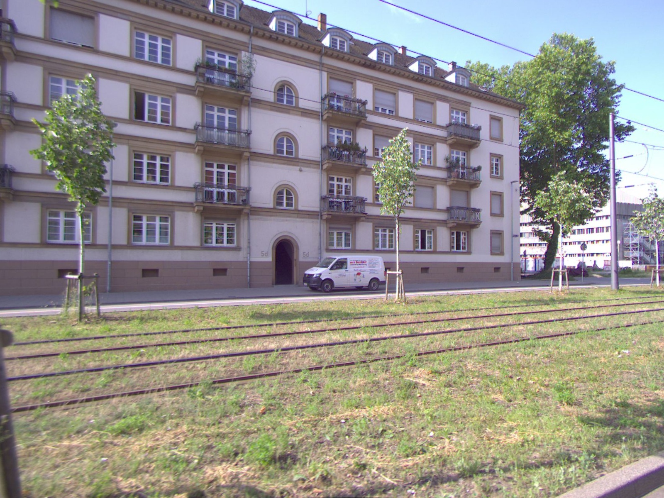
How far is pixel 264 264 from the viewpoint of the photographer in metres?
25.1

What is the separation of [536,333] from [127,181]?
20.8 m

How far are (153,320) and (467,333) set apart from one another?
775cm

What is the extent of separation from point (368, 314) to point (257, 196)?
50.4 feet

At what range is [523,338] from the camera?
756 cm

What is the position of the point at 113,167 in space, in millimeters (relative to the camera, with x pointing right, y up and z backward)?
(-11180, 4050, -21679)

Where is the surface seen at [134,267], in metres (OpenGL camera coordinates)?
(-10.28, -0.92, -21.95)

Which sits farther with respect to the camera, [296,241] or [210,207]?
[296,241]

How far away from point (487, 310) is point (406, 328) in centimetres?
473

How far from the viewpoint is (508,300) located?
15.4 metres

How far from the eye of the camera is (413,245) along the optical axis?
30440mm

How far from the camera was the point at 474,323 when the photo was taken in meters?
9.96

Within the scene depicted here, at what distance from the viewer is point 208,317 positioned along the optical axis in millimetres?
11165

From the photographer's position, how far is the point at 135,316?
11.0 metres

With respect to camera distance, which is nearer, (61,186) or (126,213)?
(61,186)

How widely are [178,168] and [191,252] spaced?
4538mm

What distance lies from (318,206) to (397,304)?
1417cm

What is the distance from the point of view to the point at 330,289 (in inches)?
862

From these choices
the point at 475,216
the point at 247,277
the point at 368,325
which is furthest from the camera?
the point at 475,216

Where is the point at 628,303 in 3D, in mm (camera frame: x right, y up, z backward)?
(10671, -1899, -14173)

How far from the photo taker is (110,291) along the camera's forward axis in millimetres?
20455

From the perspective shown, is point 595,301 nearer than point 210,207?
Yes

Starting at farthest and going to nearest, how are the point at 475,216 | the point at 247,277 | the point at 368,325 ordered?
the point at 475,216 → the point at 247,277 → the point at 368,325
